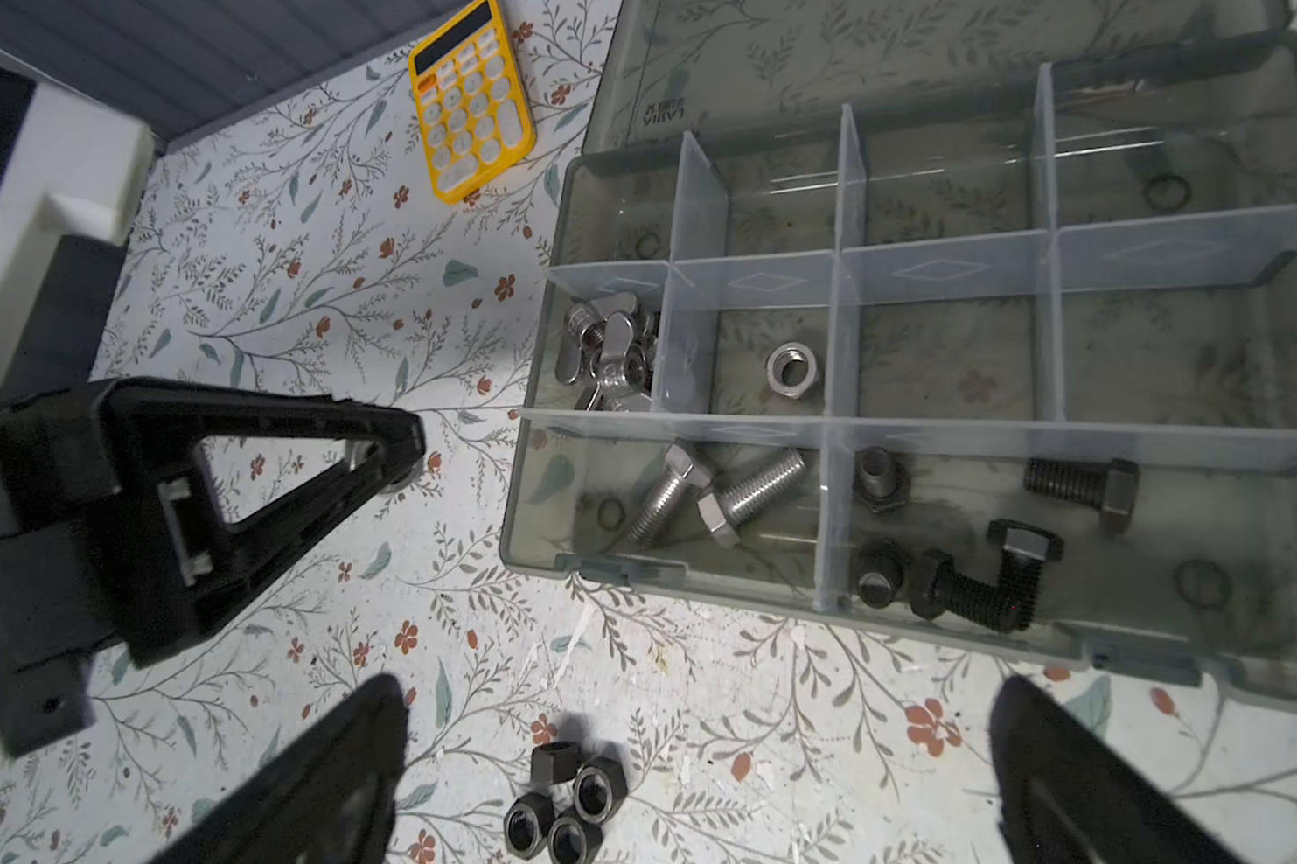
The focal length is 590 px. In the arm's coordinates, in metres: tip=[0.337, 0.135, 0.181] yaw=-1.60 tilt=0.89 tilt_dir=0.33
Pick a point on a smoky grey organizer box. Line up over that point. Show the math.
Smoky grey organizer box: pixel (1023, 313)
Where the gripper would land: (860, 641)
Error right in the image: about 0.081 m
Error up in the image: about 0.120 m
Image right, in the arm's axes = (cos(yaw), sin(yaw)) = (cos(-1.60), sin(-1.60)) = (-0.029, -1.000)
Image up, in the arm's axes = (-sin(yaw), cos(yaw)) = (1.000, -0.029)
Move = error right * image right + error up * image up = 0.081 * (-0.029, -1.000) + 0.120 * (1.000, -0.029) = (0.118, -0.084) m
Goal = tip + move = (0.337, 0.135) + (0.118, -0.084) = (0.455, 0.051) m
Distance to move = sqrt(0.118^2 + (-0.084)^2) = 0.145 m
Lined up already (within 0.02 m)? 0.145 >= 0.02, so no
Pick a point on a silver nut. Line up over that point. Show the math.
Silver nut: pixel (791, 368)
Where the gripper would land: (860, 641)
Error right in the image: about -0.020 m
Error up in the image: about 0.112 m
Image right, in the arm's axes = (cos(yaw), sin(yaw)) = (cos(-1.60), sin(-1.60)) = (-0.029, -1.000)
Image up, in the arm's axes = (-sin(yaw), cos(yaw)) = (1.000, -0.029)
Move = error right * image right + error up * image up = -0.020 * (-0.029, -1.000) + 0.112 * (1.000, -0.029) = (0.113, 0.017) m
Goal = tip + move = (0.337, 0.135) + (0.113, 0.017) = (0.450, 0.152) m
Distance to move = sqrt(0.113^2 + 0.017^2) = 0.114 m
Lined up already (within 0.02 m)? 0.114 >= 0.02, so no
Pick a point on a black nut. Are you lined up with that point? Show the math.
Black nut: pixel (598, 787)
Where the gripper would land: (860, 641)
Error right in the image: about -0.122 m
Error up in the image: about -0.060 m
Image right, in the arm's axes = (cos(yaw), sin(yaw)) = (cos(-1.60), sin(-1.60)) = (-0.029, -1.000)
Image up, in the arm's axes = (-sin(yaw), cos(yaw)) = (1.000, -0.029)
Move = error right * image right + error up * image up = -0.122 * (-0.029, -1.000) + (-0.060) * (1.000, -0.029) = (-0.056, 0.124) m
Goal = tip + move = (0.337, 0.135) + (-0.056, 0.124) = (0.281, 0.259) m
Distance to move = sqrt((-0.056)^2 + 0.124^2) = 0.136 m
Lined up (within 0.02 m)? 0.136 >= 0.02, so no
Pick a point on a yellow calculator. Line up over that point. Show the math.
Yellow calculator: pixel (470, 91)
Where the gripper would land: (860, 641)
Error right in the image: about -0.236 m
Error up in the image: about 0.336 m
Image right, in the arm's axes = (cos(yaw), sin(yaw)) = (cos(-1.60), sin(-1.60)) = (-0.029, -1.000)
Image up, in the arm's axes = (-sin(yaw), cos(yaw)) = (1.000, -0.029)
Move = error right * image right + error up * image up = -0.236 * (-0.029, -1.000) + 0.336 * (1.000, -0.029) = (0.343, 0.226) m
Goal = tip + move = (0.337, 0.135) + (0.343, 0.226) = (0.680, 0.361) m
Distance to move = sqrt(0.343^2 + 0.226^2) = 0.411 m
Lined up already (within 0.02 m)? 0.411 >= 0.02, so no
